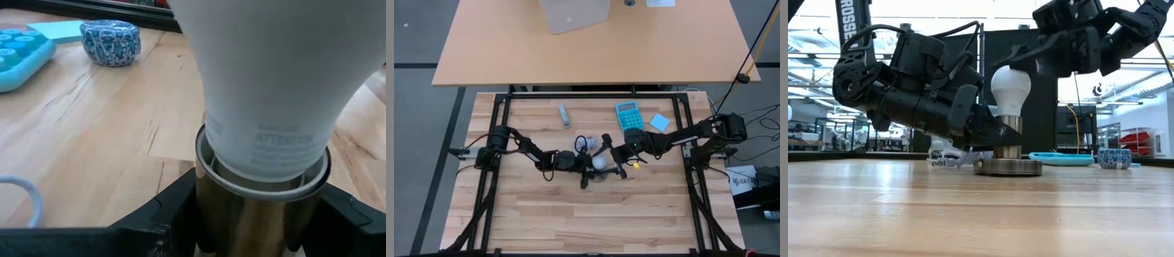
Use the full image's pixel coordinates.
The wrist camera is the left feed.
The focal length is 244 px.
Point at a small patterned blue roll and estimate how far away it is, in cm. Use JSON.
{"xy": [110, 43], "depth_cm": 25.4}
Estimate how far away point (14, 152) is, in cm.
15.7
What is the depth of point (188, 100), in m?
0.24
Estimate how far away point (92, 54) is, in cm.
26.2
